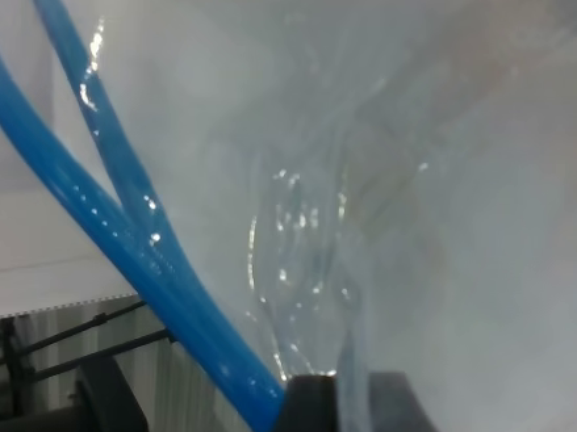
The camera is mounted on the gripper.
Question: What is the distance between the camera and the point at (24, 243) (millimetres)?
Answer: 981 mm.

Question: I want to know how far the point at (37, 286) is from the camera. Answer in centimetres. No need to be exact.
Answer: 102 cm.

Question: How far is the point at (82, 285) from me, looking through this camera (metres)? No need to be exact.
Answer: 1.04 m.

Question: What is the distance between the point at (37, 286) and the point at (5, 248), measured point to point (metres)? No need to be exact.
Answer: 0.07 m.

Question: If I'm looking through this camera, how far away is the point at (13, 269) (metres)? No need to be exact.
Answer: 1.00 m.

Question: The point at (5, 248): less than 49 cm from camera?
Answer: Nope.

